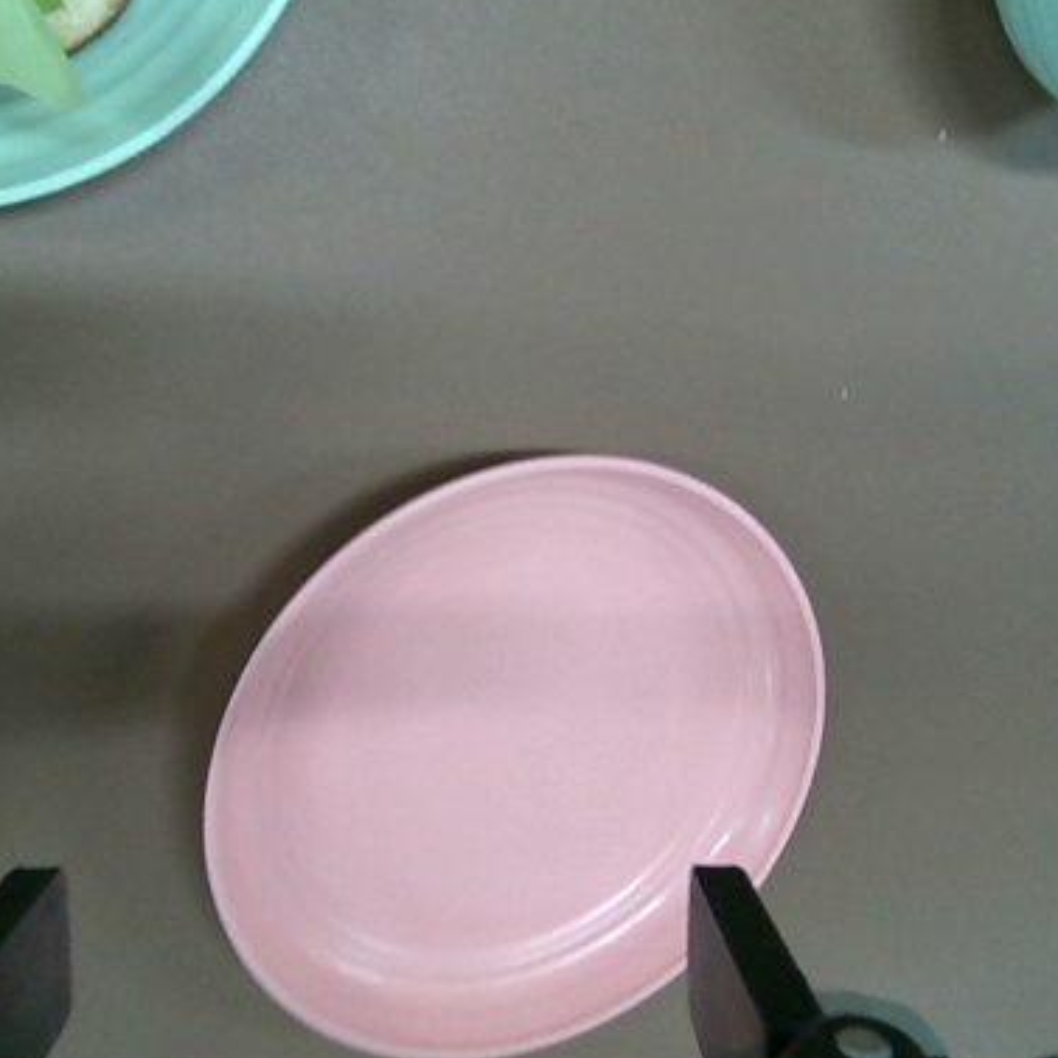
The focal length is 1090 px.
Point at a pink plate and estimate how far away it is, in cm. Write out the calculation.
Position in the image: (537, 702)
Edges: (287, 1009), (734, 505)
Apparent span = √((734 − 287)² + (1009 − 505)²) = 674 px
True span ≈ 19.5 cm
Depth = focal length × true span / apparent span = 1090 × 19.5 / 674 = 31.5 cm
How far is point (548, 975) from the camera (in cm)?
36.1
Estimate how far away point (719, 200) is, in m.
0.316
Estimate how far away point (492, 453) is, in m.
0.315
